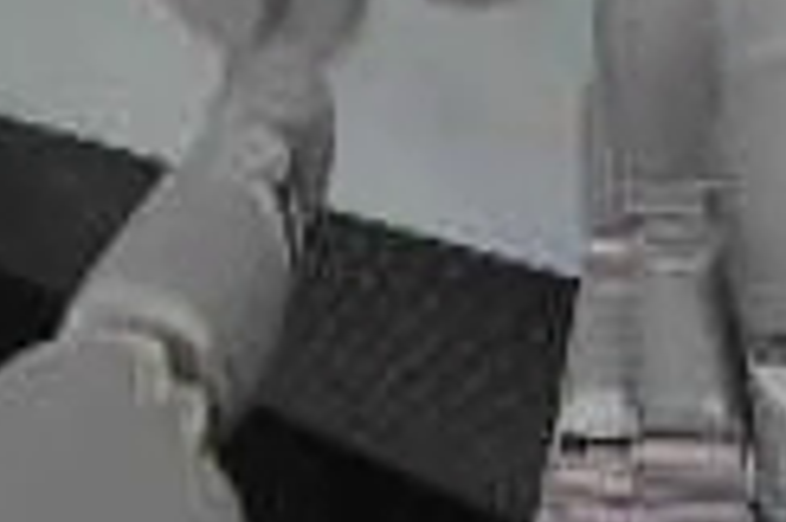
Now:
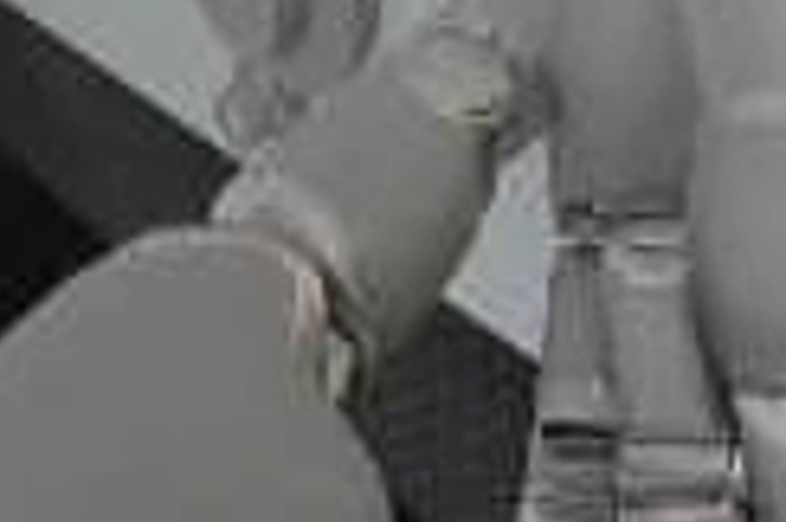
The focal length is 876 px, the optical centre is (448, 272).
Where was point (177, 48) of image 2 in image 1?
[160, 74]
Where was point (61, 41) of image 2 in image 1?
[39, 122]
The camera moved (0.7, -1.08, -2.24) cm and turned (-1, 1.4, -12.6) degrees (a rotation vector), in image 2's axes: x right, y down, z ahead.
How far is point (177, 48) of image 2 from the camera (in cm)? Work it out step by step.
Same point in image 1: (160, 74)
Lens distortion: too large to triangulate
Depth ~ 26.2 cm
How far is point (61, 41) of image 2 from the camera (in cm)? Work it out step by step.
Same point in image 1: (39, 122)
Lens distortion: too large to triangulate
Depth ~ 33.3 cm
